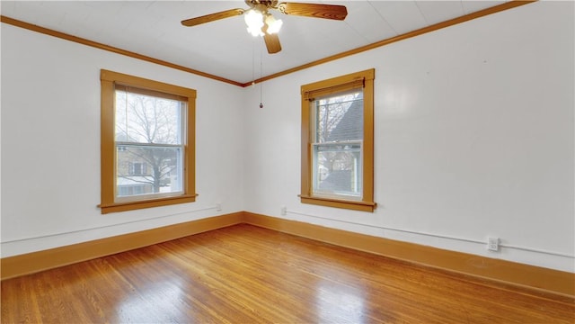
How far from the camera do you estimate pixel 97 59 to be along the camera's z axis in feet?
9.73

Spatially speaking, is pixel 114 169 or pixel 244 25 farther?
pixel 114 169

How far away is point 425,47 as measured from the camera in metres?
2.72

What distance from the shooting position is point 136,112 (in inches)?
132

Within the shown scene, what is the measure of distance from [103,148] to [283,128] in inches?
95.1

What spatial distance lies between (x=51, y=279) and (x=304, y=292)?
2.43 meters

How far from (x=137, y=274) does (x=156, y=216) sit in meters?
1.12

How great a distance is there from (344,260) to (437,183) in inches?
51.9

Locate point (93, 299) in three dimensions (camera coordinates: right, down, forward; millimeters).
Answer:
(-1591, 1126, 2047)

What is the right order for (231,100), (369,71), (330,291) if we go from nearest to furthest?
(330,291) < (369,71) < (231,100)

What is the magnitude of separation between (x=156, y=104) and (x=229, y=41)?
1460mm

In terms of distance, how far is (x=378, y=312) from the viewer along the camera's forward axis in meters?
1.87

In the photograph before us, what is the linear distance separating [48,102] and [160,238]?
2060 millimetres

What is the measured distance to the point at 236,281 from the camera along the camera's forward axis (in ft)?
7.73

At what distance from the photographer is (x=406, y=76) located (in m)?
2.84

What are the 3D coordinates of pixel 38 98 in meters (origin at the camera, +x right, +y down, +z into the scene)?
(-2.58, -0.66, 2.58)

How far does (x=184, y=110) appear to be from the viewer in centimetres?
385

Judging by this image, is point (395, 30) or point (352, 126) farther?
point (352, 126)

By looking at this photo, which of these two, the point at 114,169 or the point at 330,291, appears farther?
the point at 114,169

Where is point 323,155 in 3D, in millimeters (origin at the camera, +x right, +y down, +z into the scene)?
(529, -98, 3621)

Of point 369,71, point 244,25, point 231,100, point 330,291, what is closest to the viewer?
point 330,291

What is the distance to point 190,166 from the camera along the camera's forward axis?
386 cm

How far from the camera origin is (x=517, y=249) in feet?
7.36
